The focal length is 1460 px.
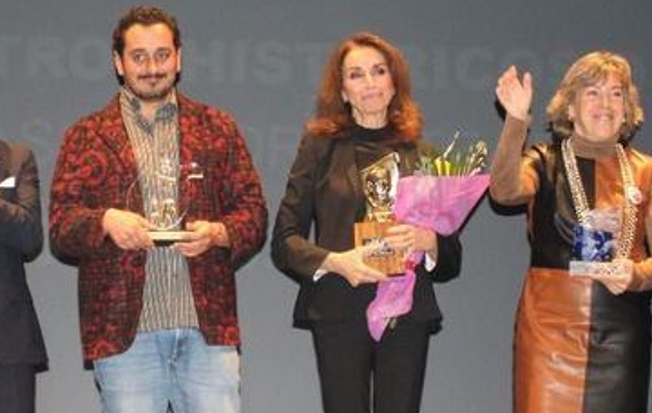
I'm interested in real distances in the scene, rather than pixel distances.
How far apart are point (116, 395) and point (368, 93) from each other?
113 cm

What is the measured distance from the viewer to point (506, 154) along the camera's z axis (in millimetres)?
4067

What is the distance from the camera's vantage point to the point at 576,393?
405 cm

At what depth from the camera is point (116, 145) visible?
4.23 m

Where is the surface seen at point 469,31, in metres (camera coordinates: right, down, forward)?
(0.55, -0.67, 5.61)

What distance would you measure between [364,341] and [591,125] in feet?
2.93

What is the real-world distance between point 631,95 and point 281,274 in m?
1.69

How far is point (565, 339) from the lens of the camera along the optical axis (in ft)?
13.5

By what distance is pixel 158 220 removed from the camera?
408cm

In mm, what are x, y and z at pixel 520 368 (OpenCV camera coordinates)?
(555, 462, 4168)

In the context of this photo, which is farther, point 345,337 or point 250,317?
point 250,317

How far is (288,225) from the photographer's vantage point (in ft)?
14.2

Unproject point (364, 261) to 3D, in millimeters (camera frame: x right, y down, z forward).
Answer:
(108, 154, 4074)

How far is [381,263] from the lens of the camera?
4067mm

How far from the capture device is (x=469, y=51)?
18.4ft

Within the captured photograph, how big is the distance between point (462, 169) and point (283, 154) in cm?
147

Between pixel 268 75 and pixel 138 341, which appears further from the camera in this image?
pixel 268 75

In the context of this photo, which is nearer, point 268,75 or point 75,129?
point 75,129

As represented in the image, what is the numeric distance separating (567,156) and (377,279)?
2.20 feet

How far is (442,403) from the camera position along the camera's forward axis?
17.9 ft

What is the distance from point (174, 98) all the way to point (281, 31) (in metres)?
1.27
